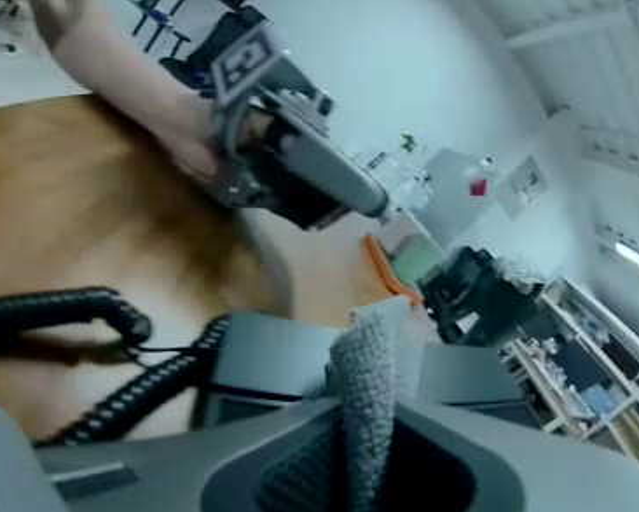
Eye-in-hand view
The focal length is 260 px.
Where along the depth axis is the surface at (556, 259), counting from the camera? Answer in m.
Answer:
2.6 metres.
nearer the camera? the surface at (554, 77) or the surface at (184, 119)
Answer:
The surface at (184, 119).
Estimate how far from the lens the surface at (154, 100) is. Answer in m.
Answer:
0.2 metres.
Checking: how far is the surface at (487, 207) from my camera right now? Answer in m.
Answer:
2.1 metres.
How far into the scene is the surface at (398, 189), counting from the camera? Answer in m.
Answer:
1.5 metres.
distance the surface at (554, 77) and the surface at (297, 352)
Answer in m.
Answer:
3.2 metres.
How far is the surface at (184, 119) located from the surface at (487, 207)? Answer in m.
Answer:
2.5 metres.
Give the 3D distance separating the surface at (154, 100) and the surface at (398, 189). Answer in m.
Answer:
1.4 metres.
